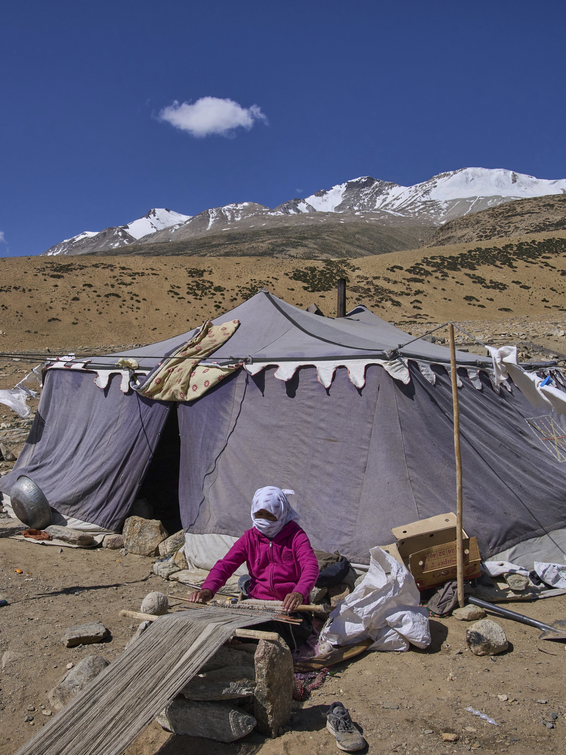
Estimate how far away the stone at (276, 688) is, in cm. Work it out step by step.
Endpoints: (273, 642), (273, 737)
Physical span ≈ 42.6 cm
Span in the image = 737 - 642 = 95 px
Focal length ≈ 750 px
Distance = focal length * physical span / span in the image = 750 * 42.6 / 95 = 336.3 cm
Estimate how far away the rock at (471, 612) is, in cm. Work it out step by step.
Endpoints: (451, 615), (486, 611)
Physical span ≈ 21.4 cm
Span in the image = sqrt((486 - 451)^2 + (615 - 611)^2) = 35 px
Distance = focal length * physical span / span in the image = 750 * 21.4 / 35 = 458.6 cm
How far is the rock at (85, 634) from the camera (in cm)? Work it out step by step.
Endpoints: (61, 641), (109, 632)
Physical span ≈ 28.5 cm
Span in the image = sqrt((109 - 61)^2 + (641 - 632)^2) = 49 px
Distance = focal length * physical span / span in the image = 750 * 28.5 / 49 = 436.2 cm
